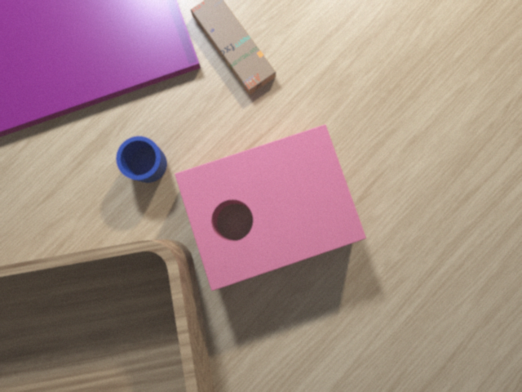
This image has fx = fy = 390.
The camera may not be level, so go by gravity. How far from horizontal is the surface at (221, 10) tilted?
0°
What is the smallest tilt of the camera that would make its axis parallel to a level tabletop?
84°
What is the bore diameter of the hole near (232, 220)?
4 centimeters
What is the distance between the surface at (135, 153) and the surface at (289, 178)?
15 centimeters
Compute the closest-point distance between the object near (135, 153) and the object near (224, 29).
10 centimeters
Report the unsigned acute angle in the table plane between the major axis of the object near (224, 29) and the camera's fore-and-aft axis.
39°
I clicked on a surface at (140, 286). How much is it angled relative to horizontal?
0°
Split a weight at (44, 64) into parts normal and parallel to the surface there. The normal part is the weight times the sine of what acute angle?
90°
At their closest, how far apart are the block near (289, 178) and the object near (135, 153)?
2 centimeters
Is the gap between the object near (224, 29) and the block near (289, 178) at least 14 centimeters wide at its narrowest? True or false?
false
